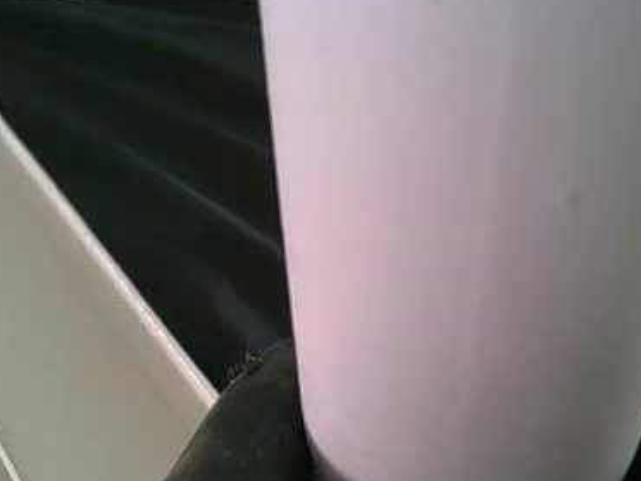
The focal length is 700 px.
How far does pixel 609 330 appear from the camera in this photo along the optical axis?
0.05 metres

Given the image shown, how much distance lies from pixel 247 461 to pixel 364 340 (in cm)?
1.8

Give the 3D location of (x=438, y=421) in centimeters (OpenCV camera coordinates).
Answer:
(1.0, 1.5, 5.6)

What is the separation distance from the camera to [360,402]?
0.06 metres

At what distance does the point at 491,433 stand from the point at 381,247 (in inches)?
0.71

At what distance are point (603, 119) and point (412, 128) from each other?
1.4 centimetres

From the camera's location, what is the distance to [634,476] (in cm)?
6.3

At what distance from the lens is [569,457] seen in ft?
0.19

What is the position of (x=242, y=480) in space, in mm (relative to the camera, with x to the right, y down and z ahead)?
(-7, 21, 62)

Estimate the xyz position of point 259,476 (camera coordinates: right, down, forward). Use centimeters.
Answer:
(-0.6, 2.1, 6.2)

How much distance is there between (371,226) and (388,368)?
0.01 metres

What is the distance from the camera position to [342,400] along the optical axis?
61 mm

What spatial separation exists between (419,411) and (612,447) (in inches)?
0.73

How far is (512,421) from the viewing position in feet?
0.18

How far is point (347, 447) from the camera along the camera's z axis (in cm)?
6.3

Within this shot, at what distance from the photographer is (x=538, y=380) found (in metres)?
0.05

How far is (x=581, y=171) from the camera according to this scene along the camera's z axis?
0.05 meters
